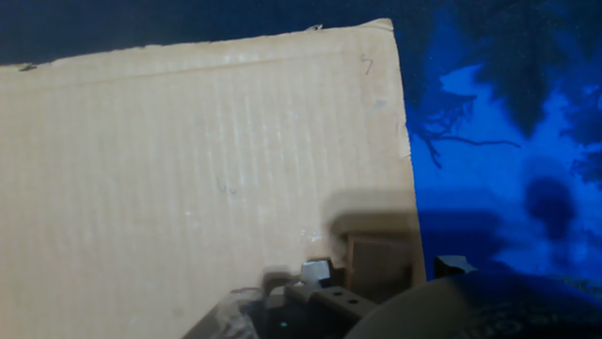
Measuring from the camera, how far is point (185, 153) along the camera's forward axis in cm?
23.4

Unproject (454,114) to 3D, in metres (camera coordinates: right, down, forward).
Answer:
(0.083, -0.033, 0.240)

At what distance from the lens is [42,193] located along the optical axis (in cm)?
23.2

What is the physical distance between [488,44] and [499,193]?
0.084 metres

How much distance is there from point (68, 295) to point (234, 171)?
112mm

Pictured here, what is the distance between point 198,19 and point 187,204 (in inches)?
4.07

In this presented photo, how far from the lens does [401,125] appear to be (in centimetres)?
23.6

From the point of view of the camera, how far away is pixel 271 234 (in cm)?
23.4

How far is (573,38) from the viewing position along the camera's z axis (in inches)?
9.52

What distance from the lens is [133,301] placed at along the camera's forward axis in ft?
0.763

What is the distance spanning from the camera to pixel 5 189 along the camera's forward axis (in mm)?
232

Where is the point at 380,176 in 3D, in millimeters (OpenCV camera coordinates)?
(41, 2, 236)

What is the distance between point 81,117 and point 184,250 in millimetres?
92

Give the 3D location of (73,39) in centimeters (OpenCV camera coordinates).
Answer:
(-12.9, -7.4, 23.6)

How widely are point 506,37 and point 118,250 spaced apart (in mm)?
246

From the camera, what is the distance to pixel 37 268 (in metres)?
0.232

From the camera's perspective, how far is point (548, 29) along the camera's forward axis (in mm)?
242

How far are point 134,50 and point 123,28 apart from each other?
0.015 m
